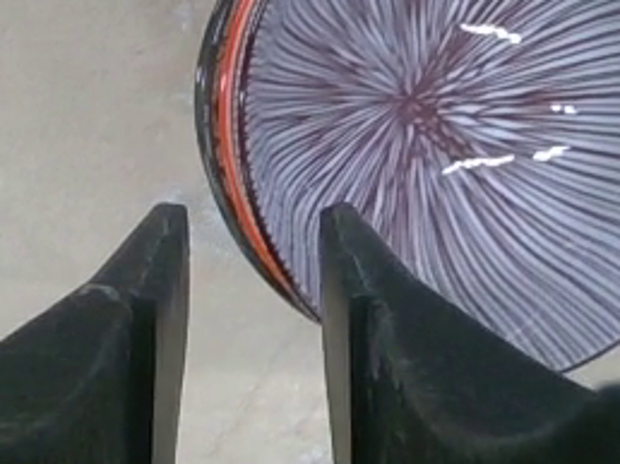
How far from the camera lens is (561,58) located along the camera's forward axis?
8.55 inches

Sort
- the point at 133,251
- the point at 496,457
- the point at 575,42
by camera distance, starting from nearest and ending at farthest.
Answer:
the point at 496,457
the point at 133,251
the point at 575,42

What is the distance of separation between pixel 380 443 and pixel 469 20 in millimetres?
151

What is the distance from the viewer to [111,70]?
30.8 centimetres

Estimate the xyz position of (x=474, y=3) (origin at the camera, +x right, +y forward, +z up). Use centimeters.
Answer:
(3.7, 21.3, 5.2)

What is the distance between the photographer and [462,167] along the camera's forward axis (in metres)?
0.223

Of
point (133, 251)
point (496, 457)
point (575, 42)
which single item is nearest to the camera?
point (496, 457)

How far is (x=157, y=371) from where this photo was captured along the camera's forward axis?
0.105 m

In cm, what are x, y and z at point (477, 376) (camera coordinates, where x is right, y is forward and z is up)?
(1.4, 8.3, -1.2)

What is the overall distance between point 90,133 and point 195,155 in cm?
3.6

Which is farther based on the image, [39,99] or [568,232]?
[39,99]

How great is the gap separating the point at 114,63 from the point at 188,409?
12.4cm

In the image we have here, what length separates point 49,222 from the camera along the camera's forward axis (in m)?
0.316

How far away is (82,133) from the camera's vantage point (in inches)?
12.24

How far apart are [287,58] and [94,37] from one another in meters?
0.121

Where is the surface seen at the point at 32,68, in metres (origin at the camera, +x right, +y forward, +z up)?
(-0.091, 0.303, 0.054)

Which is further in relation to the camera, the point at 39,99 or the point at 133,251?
the point at 39,99

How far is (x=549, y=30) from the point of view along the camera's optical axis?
21.5 centimetres

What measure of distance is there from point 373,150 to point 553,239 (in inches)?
1.82

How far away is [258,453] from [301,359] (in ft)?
0.123

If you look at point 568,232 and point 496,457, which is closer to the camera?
point 496,457

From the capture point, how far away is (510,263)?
222 millimetres

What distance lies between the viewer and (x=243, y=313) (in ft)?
1.098
